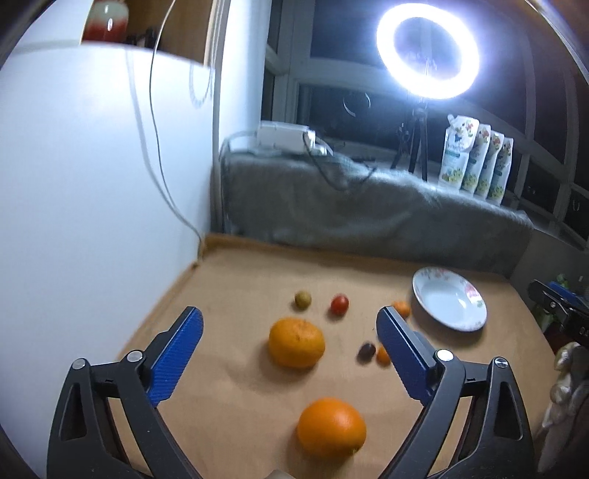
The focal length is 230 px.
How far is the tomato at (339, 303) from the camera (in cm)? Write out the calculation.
Real span: about 3.5 cm
Opposite edges: (336, 315), (343, 294)
Span in pixels = sqrt((343 - 336)^2 + (315 - 294)^2) = 22 px
Depth = focal length * real span / span in pixels = 230 * 3.5 / 22 = 36.6 cm
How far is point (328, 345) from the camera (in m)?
0.294
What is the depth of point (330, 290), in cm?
39.5
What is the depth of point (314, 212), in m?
0.431
